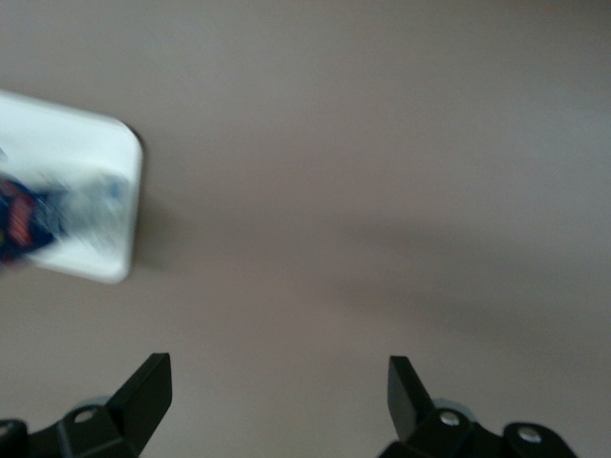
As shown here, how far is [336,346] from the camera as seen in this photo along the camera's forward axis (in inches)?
21.26

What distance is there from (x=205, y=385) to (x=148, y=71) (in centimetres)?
45.7

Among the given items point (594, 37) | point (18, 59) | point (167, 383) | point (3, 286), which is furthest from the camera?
point (3, 286)

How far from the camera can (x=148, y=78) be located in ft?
1.511

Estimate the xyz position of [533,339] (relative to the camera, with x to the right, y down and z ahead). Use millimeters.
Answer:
(319, 154, 518)

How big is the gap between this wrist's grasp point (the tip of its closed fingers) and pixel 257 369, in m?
0.428

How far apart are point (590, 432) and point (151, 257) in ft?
2.289

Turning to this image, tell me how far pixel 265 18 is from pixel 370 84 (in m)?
0.147

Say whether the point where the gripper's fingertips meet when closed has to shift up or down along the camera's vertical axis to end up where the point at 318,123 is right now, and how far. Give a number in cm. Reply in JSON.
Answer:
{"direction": "up", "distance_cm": 19.4}

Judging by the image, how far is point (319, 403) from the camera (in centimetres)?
56.6

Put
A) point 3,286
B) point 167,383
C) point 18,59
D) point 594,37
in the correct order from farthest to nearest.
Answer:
point 3,286 → point 18,59 → point 594,37 → point 167,383

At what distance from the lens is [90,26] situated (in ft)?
1.474

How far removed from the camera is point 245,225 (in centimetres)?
50.1

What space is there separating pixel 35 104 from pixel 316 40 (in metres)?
0.371

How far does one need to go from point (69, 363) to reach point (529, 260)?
0.698 m

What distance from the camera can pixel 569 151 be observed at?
0.451 meters

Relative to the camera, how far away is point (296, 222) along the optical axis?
0.496m

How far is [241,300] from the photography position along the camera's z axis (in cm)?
53.0

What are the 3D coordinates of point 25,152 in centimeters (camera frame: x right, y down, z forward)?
(-38.0, -10.5, 49.2)

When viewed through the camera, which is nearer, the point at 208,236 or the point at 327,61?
the point at 327,61

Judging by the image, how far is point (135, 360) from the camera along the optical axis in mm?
567

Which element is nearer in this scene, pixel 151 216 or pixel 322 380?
pixel 151 216

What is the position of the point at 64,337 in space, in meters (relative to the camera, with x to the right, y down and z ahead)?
(-0.376, 0.165, 0.565)

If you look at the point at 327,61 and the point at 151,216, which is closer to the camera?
the point at 327,61

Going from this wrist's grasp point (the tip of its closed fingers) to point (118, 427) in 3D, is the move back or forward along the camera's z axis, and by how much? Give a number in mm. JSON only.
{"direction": "back", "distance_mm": 53}

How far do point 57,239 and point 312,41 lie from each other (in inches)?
14.81

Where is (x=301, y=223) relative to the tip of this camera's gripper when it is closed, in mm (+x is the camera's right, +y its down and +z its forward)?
(2, -69, 332)
